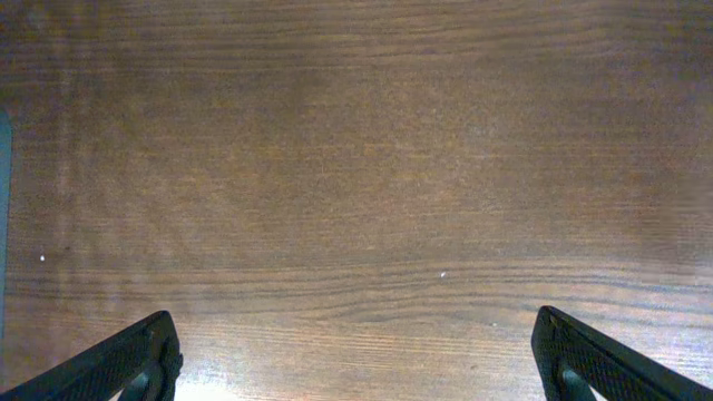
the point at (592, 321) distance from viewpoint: 22.3 centimetres.
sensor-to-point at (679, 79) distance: 21.9 centimetres.
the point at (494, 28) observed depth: 23.3 centimetres.
